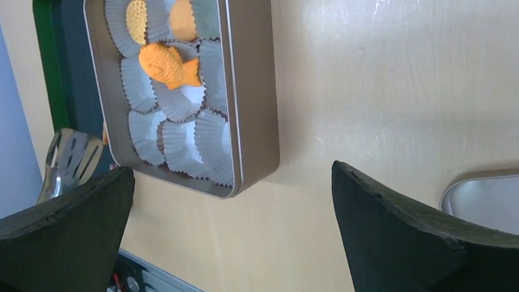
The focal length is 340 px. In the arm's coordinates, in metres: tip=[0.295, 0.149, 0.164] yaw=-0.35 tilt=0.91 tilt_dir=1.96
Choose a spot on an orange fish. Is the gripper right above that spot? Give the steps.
Orange fish: pixel (161, 63)
Going straight down, the gripper lands at: (358, 117)
Gap right in the image ≈ -0.170 m
Gap up in the image ≈ 0.036 m
Image right, in the arm's axes = (cos(yaw), sin(yaw)) = (cos(-0.35), sin(-0.35)) = (0.939, -0.343)
Image up, in the arm's axes = (-sin(yaw), cos(yaw)) = (0.343, 0.939)
Move = gap right · image right + gap up · image up = -0.170 · (0.939, -0.343) + 0.036 · (0.343, 0.939) = (-0.147, 0.092) m
Goal = tip + move = (0.295, 0.149) + (-0.147, 0.092) = (0.148, 0.241) m
Length of the move = √((-0.147)² + 0.092²) = 0.173 m
Lined up (within 0.02 m)? 0.173 ≥ 0.02, so no
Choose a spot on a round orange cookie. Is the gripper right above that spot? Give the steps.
Round orange cookie: pixel (181, 16)
Going straight down, the gripper lands at: (358, 117)
Gap right in the image ≈ -0.164 m
Gap up in the image ≈ 0.078 m
Image right, in the arm's axes = (cos(yaw), sin(yaw)) = (cos(-0.35), sin(-0.35)) = (0.939, -0.343)
Image up, in the arm's axes = (-sin(yaw), cos(yaw)) = (0.343, 0.939)
Move = gap right · image right + gap up · image up = -0.164 · (0.939, -0.343) + 0.078 · (0.343, 0.939) = (-0.127, 0.129) m
Goal = tip + move = (0.295, 0.149) + (-0.127, 0.129) = (0.168, 0.278) m
Length of the move = √((-0.127)² + 0.129²) = 0.181 m
Lined up (within 0.02 m)? 0.181 ≥ 0.02, so no
